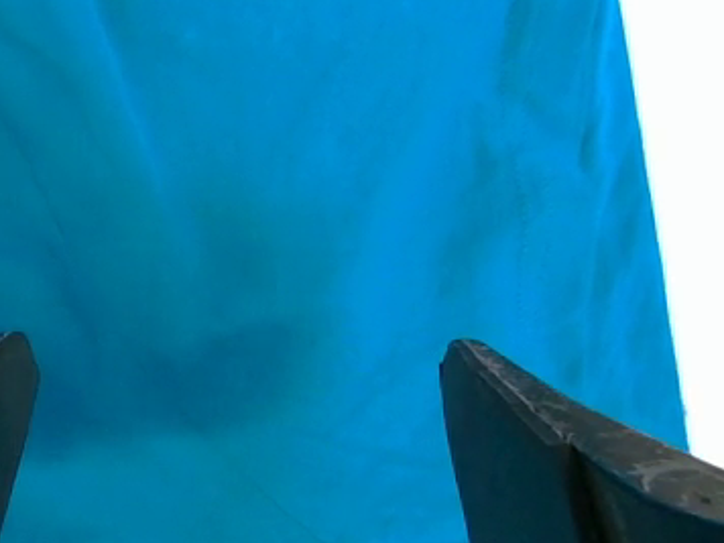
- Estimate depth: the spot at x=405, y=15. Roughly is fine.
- 21 centimeters
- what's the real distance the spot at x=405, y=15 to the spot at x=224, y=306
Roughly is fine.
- 9 centimeters
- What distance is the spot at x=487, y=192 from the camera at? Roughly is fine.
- 22 centimeters
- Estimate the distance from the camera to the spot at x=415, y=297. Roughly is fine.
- 21 centimeters
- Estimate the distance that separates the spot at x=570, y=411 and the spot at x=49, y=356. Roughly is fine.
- 12 centimeters
